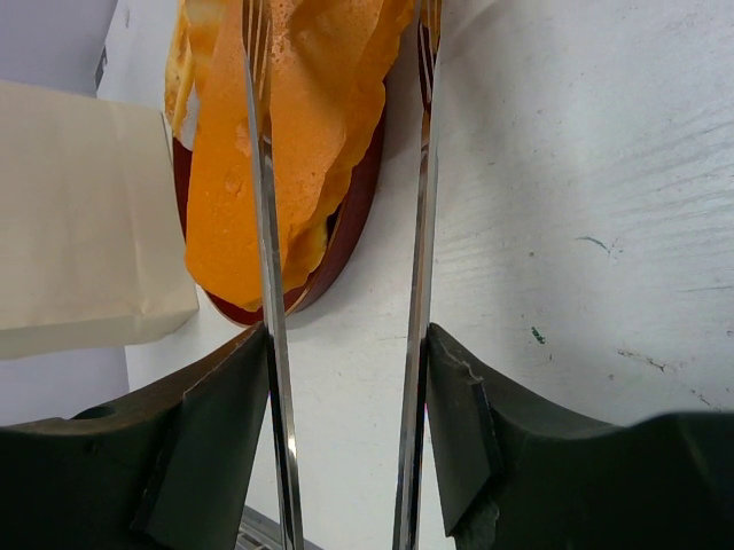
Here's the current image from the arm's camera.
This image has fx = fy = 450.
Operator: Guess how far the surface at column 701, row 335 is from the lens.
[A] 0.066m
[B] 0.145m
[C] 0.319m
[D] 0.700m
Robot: B
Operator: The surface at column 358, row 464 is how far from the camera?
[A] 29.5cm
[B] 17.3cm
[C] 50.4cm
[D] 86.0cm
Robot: A
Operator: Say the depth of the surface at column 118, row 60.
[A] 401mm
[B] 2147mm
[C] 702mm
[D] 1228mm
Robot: C
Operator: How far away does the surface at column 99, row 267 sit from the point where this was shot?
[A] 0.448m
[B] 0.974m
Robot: A
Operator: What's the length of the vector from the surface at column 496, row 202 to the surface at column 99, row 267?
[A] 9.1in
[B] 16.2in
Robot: B
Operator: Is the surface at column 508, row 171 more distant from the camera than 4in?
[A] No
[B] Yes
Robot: B
